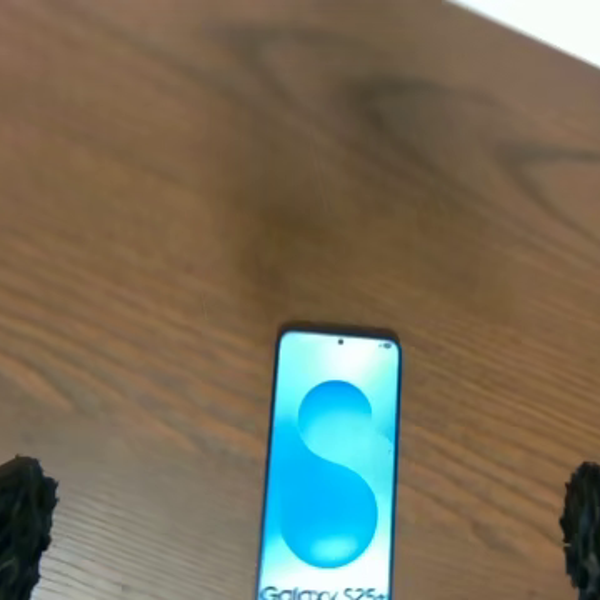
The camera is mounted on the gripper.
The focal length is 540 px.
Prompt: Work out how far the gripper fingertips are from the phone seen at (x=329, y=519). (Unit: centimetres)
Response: 22.2

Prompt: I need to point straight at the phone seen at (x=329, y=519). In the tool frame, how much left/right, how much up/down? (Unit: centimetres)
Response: 0.9 to the right, then 16.8 down

